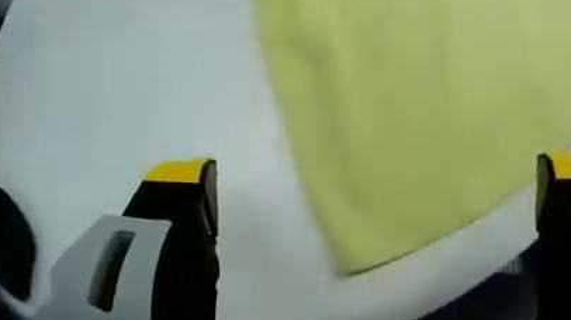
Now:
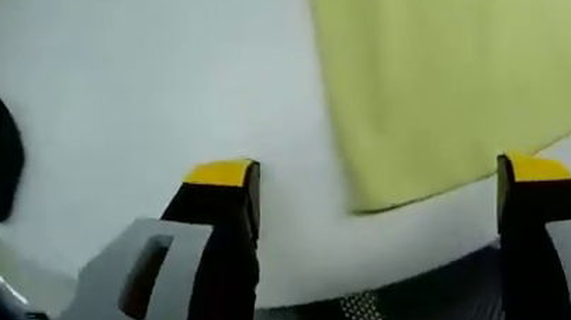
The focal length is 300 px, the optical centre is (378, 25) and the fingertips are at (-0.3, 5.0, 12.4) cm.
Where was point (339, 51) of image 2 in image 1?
[305, 127]
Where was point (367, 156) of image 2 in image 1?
[344, 222]
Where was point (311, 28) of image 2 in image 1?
[276, 109]
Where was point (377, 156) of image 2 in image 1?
[356, 222]
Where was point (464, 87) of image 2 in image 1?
[433, 142]
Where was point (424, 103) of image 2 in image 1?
[394, 165]
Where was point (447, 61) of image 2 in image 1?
[413, 119]
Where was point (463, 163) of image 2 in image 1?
[444, 214]
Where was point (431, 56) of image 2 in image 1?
[395, 118]
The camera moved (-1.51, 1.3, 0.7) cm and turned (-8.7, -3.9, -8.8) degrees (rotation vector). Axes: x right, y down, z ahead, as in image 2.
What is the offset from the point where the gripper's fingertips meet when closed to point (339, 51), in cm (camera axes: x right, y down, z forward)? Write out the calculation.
In image 1: (305, 127)
Lens distortion: too large to triangulate
Depth ≈ 15.7 cm
Right of the camera = (x - centre x) · depth / focal length = (339 - 378) · 15.7 / 300 = -2.0 cm
Down from the camera = (y - centre y) · depth / focal length = (51 - 25) · 15.7 / 300 = 1.4 cm
Offset = (right, down, depth) - fingertips = (-2.0, 1.4, 15.7) - (-0.3, 5.0, 12.4) = (-1.7, -3.6, 3.3) cm
Would closing now pinch that exact spot? no
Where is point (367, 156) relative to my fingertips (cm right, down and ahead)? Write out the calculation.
In image 1: (344, 222)
Lens distortion: too large to triangulate
Depth ≈ 13.2 cm
Right of the camera ≈ -0.5 cm
Down from the camera ≈ 6.2 cm
Offset = (right, down, depth) - fingertips = (-0.5, 6.2, 13.2) - (-0.3, 5.0, 12.4) = (-0.2, 1.2, 0.8) cm
Would closing now pinch that exact spot? maybe
